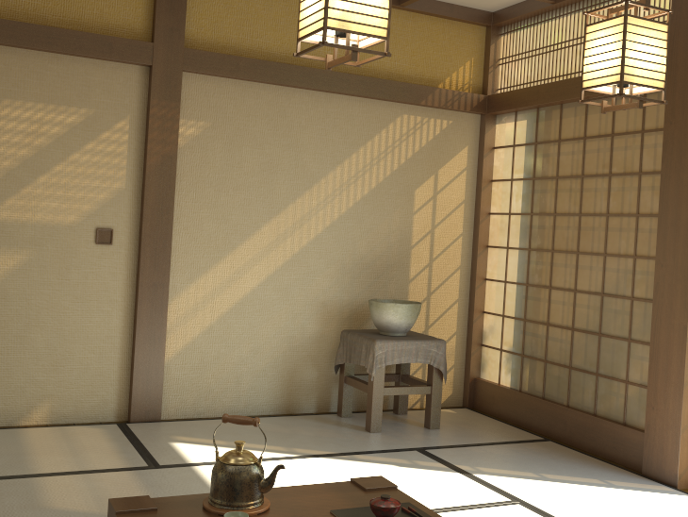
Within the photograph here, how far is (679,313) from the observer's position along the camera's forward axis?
450 cm

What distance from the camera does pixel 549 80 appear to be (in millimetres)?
5731

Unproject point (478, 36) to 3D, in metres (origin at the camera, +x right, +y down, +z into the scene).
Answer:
(1.02, -1.69, 6.28)

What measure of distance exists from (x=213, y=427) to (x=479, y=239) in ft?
7.95

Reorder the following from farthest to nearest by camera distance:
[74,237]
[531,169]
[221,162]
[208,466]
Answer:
[531,169] → [221,162] → [74,237] → [208,466]

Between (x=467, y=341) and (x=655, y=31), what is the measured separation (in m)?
3.66

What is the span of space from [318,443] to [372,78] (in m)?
2.53

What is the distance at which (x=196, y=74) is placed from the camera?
539 centimetres

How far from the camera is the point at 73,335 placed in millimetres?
5177

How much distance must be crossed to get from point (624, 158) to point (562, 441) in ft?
6.09

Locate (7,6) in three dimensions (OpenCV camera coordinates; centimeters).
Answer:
(-196, -147, 490)

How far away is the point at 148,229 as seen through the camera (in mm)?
5249

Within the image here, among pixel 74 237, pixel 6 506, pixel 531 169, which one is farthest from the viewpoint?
pixel 531 169

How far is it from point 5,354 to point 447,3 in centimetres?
382

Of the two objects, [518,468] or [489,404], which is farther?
[489,404]

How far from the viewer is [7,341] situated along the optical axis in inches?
198

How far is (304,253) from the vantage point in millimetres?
5779

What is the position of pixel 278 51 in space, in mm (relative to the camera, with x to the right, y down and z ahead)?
(-441, -1396, 5617)

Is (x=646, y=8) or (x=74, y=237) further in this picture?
(x=74, y=237)

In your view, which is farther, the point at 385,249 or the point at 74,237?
the point at 385,249

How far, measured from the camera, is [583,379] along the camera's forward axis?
209 inches

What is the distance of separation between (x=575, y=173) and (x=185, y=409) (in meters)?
2.98

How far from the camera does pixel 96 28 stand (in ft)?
16.8
